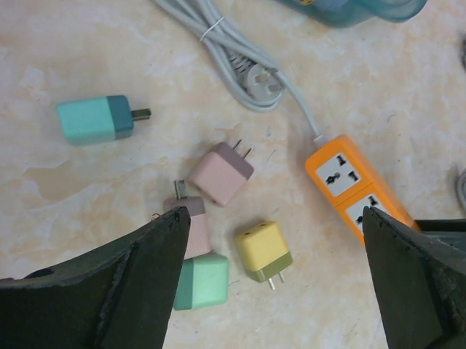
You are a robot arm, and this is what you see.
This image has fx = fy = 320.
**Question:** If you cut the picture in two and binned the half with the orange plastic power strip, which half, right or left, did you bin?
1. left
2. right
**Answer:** 2. right

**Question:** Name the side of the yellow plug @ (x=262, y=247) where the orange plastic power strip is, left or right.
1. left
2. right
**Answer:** 2. right

